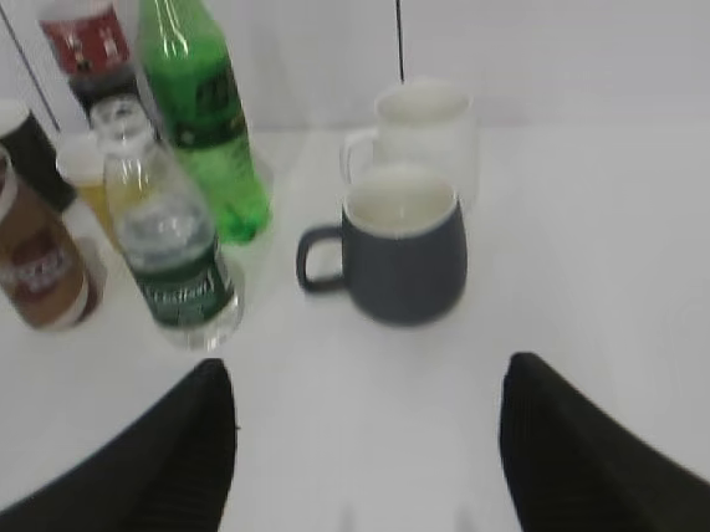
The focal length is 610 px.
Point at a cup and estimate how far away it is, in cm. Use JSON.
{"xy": [402, 236], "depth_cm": 36.9}
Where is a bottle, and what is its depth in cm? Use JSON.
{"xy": [187, 62], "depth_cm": 41.5}
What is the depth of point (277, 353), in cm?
41.3
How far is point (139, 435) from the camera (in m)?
0.089
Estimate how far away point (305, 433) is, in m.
0.366
